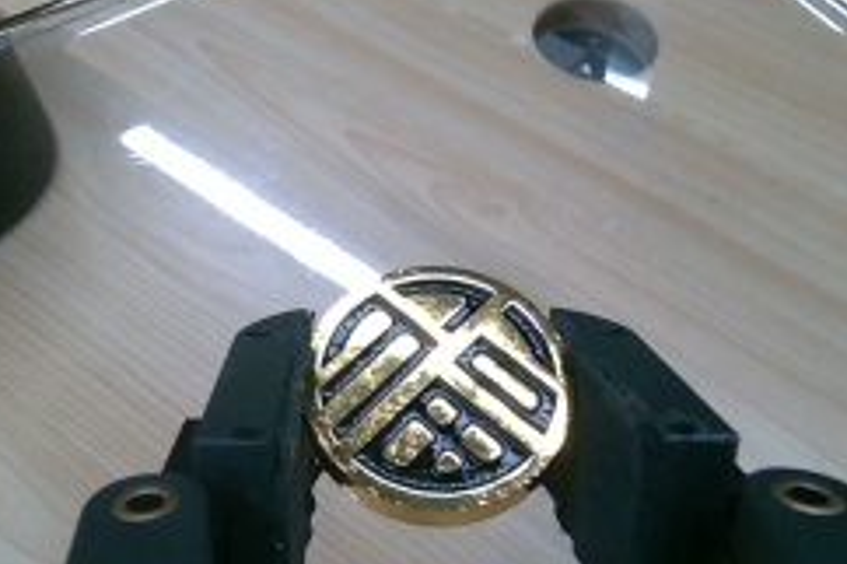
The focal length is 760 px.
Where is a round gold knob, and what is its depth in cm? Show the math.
Position in the image: (439, 411)
Opposite edges: (313, 397), (568, 397)
Span in pixels = 568 − 313 = 255 px
True span ≈ 2.9 cm
Depth = focal length × true span ÷ span in pixels = 760 × 2.9 ÷ 255 = 8.6 cm
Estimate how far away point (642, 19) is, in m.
0.31
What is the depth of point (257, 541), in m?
0.07
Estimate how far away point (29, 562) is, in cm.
20.7
